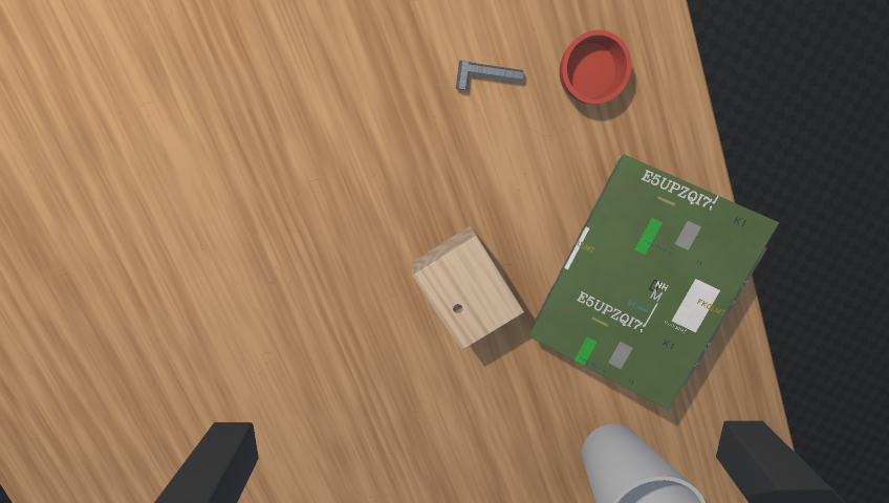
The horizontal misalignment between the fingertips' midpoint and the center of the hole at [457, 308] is 5.0 centimetres.
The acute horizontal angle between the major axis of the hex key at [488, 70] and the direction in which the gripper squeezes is 8 deg.
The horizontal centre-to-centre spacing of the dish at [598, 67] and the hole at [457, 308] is 20.1 centimetres.
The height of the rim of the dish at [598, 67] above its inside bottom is 1.6 centimetres.
